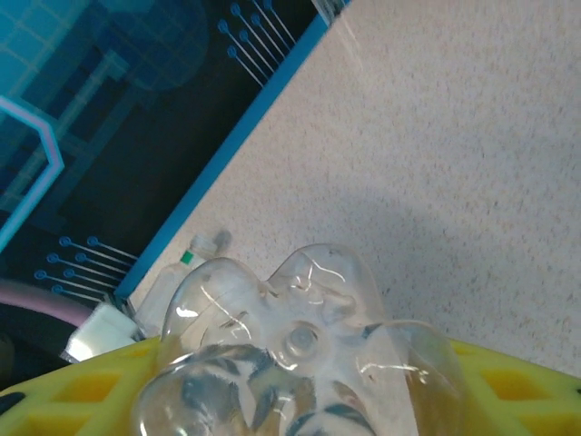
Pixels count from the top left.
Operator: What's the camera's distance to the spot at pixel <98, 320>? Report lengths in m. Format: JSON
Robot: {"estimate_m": 0.229}
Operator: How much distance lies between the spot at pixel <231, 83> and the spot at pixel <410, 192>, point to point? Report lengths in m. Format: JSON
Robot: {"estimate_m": 0.419}
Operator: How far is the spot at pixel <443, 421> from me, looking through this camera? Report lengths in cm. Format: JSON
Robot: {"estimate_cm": 7.2}
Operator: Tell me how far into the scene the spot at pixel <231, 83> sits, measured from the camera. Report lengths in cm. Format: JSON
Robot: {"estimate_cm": 66.7}
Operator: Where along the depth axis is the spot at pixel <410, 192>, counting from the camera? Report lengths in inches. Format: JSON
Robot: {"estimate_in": 16.6}
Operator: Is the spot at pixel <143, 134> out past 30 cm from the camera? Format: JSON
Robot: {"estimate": true}
